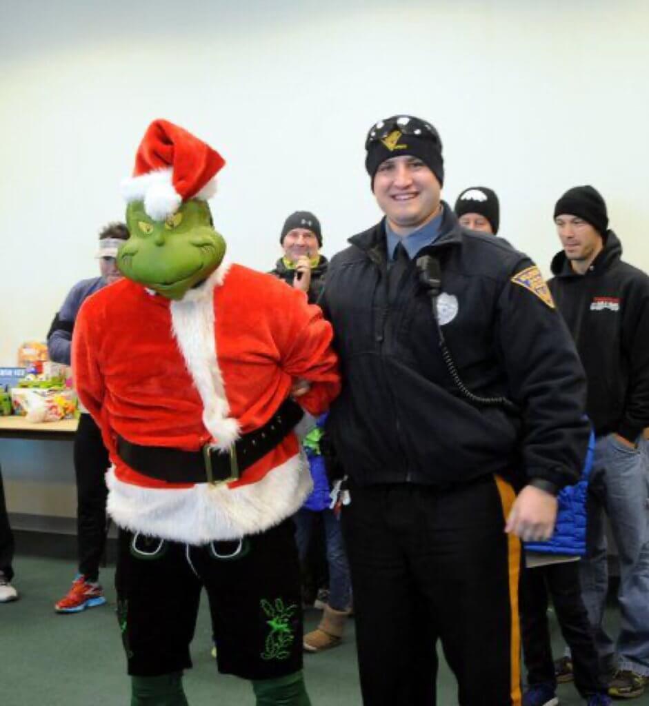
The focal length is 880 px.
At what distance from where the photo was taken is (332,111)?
14.4 feet

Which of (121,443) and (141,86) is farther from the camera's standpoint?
(141,86)

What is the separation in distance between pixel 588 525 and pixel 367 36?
2.56 m

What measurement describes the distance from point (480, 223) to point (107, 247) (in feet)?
4.91

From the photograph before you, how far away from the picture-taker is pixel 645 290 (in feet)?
9.46

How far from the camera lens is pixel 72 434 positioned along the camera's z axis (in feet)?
14.1

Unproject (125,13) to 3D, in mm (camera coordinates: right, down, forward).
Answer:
(-1091, -1859, 4824)

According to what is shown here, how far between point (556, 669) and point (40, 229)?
12.2 feet

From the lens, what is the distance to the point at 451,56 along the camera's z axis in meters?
4.09

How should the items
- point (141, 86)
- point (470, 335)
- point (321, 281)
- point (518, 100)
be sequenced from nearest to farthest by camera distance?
point (470, 335) < point (321, 281) < point (518, 100) < point (141, 86)

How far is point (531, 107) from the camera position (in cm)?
396

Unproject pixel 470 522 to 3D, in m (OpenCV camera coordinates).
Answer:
(0.29, 0.34, 1.77)

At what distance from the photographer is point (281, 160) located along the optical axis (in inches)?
179

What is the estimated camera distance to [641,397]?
9.37 ft

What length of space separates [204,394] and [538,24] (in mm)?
2822

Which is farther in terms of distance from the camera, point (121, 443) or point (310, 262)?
point (310, 262)

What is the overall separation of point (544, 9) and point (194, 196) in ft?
8.58

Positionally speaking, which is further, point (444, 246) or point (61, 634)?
point (61, 634)

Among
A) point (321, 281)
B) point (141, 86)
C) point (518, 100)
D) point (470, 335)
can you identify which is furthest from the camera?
point (141, 86)

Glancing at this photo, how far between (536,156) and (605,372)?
1.44 m

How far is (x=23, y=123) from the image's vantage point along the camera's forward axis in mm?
5160

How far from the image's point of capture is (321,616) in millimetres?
3654

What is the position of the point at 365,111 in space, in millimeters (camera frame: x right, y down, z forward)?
(199, -1182, 4312)
